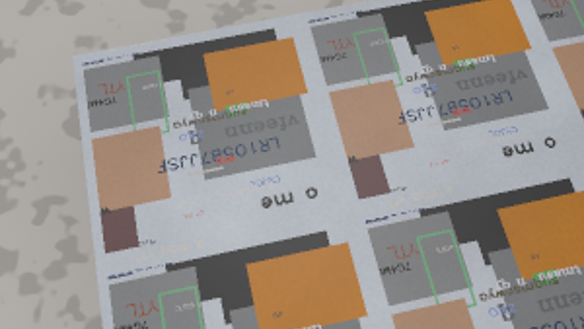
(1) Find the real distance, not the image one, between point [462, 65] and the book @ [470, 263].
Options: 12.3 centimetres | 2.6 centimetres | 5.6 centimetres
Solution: 5.6 centimetres
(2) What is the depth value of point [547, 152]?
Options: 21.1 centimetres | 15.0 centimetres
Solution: 21.1 centimetres
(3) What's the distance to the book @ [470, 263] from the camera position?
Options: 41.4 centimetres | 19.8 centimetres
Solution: 19.8 centimetres
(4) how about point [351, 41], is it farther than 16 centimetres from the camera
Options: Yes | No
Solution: Yes
